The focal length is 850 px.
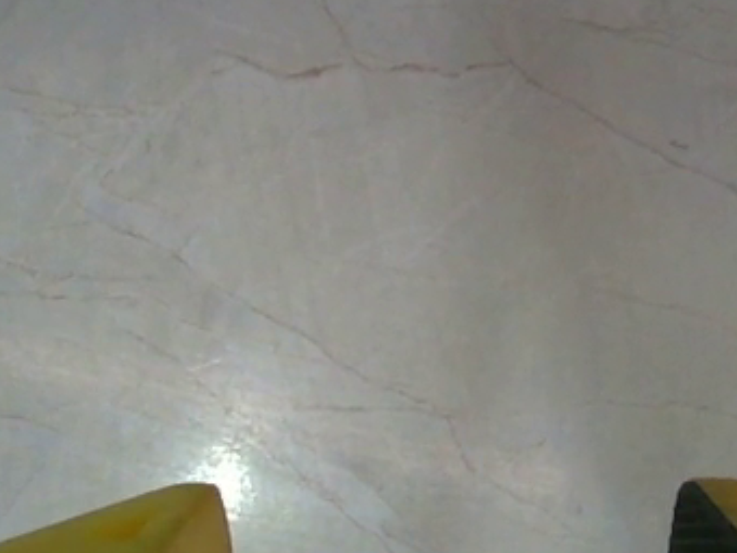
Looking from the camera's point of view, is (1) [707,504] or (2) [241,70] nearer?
(1) [707,504]

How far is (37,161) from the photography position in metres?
0.215

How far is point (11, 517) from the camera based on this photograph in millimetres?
241

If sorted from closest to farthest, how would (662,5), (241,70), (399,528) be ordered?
(662,5), (241,70), (399,528)

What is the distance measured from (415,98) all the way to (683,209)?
0.067m

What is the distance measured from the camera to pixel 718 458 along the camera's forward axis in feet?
0.665

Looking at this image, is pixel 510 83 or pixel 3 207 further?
pixel 3 207

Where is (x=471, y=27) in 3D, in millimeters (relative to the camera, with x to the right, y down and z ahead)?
(24, -57, 189)

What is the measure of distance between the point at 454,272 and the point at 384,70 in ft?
0.165

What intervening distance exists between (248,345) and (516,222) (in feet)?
0.241

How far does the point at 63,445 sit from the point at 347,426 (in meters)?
0.076

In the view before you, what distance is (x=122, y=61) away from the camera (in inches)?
8.09

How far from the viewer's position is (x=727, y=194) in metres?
0.188

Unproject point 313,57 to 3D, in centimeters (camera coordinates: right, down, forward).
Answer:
(-1.3, -5.1, 19.7)

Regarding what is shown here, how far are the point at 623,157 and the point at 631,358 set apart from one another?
0.158ft

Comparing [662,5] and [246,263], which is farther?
[246,263]

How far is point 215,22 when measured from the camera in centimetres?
19.9

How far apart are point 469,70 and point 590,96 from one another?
28mm

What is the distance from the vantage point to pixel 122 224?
215mm

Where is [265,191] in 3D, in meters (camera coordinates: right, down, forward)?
(-0.024, -0.021, 0.207)

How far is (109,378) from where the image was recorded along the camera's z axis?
22.6 centimetres

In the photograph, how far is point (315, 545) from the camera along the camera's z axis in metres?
0.227

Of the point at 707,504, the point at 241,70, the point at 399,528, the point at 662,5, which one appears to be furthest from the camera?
the point at 399,528
